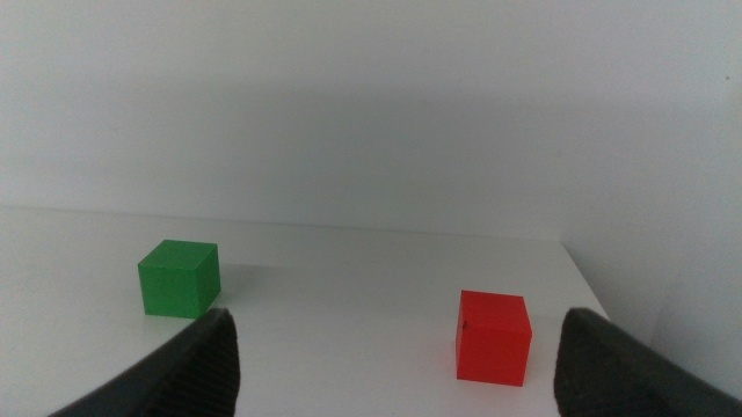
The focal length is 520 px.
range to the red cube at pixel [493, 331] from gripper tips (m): 0.284
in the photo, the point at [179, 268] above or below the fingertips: above
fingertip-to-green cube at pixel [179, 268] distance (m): 0.372
